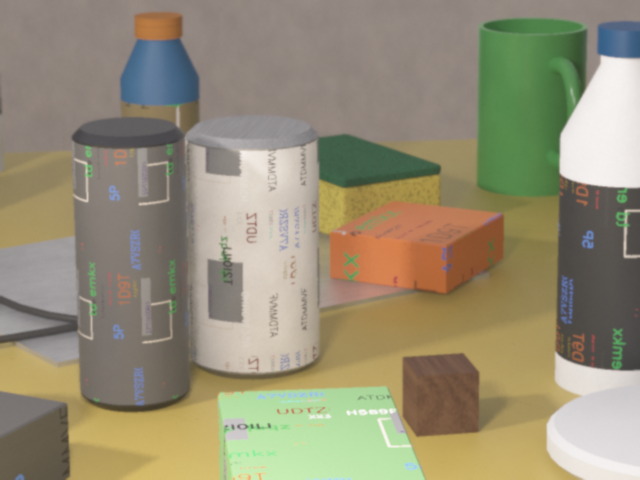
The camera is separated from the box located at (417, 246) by 48.4 in.
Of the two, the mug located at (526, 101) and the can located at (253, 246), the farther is the mug.
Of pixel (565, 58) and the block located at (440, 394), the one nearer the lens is the block located at (440, 394).
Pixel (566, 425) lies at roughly 38.7 in from the camera.
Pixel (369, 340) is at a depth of 45.5 in.
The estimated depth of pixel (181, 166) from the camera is 40.5 in.
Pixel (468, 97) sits 167.4 in from the camera.
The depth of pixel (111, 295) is 40.5 in.
